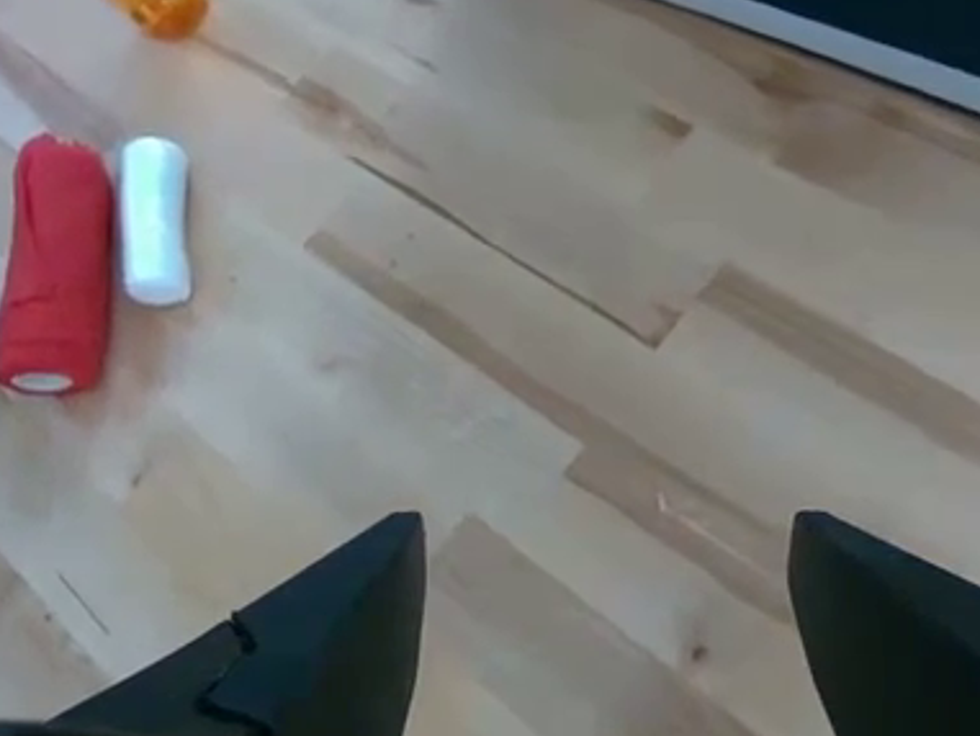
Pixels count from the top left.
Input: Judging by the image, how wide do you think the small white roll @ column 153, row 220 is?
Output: 2.5 centimetres
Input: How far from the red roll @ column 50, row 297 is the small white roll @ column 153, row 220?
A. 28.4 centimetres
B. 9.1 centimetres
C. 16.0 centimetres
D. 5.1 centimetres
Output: D.
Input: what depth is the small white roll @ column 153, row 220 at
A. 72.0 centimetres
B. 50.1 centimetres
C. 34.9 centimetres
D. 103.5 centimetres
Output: C.
